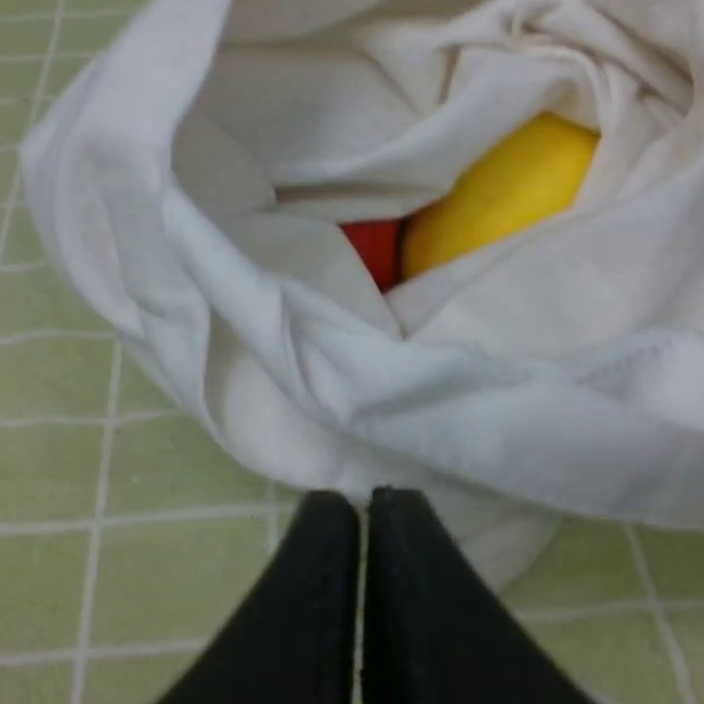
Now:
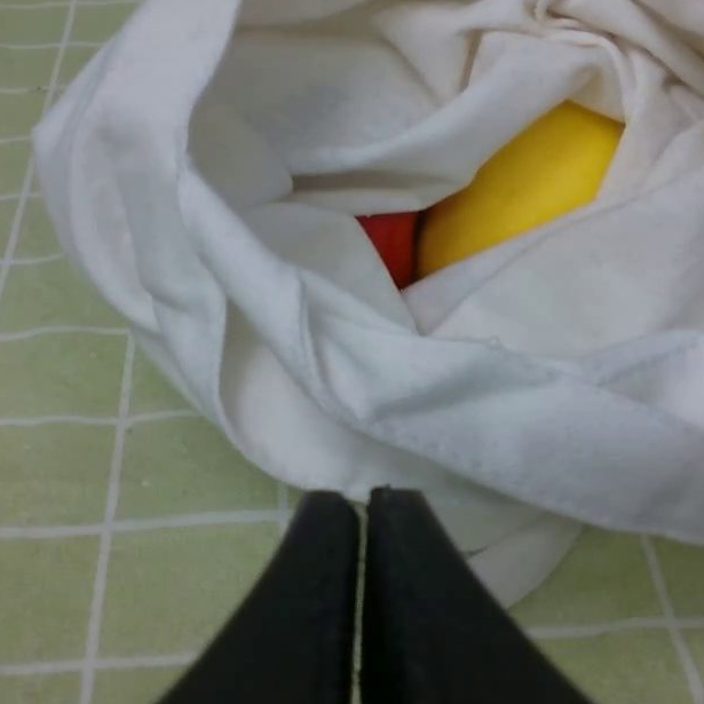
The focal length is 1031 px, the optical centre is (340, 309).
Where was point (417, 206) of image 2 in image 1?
[399, 214]
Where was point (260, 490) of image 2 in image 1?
[247, 486]
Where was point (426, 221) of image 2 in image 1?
[408, 227]
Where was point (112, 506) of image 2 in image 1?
[102, 502]
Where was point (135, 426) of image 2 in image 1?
[123, 426]
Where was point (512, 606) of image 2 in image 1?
[497, 595]
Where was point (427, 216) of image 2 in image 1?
[409, 223]
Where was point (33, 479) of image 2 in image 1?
[23, 478]
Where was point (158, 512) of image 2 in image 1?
[147, 509]
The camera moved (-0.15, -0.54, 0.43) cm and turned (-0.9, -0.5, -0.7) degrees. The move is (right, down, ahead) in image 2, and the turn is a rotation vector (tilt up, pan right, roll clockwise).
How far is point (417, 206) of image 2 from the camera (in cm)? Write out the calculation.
Match in image 1: (399, 214)
Lens distortion: small
With the camera's turn undone = (399, 214) rotated by (0.9, 0.5, 0.7) degrees = (409, 198)
Disparity in x = 409 - 417 = -8 px, too small to triangulate
Estimated depth ≈ 28.5 cm
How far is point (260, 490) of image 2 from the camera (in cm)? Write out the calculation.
Match in image 1: (247, 486)
Lens distortion: small
With the camera's turn undone = (247, 486) rotated by (0.9, 0.5, 0.7) degrees = (254, 468)
Disparity in y = 468 - 490 = -22 px
Pixels from centre = 468 - 309 = 159 px
Depth = (focal length * move down - pixels from centre * move ahead) / disparity = (1031 * (-0.54) - 159 * 0.43) / (-22) = (-556.74 - 68.37) / (-22) = -625.11 / (-22) = 28.4 cm
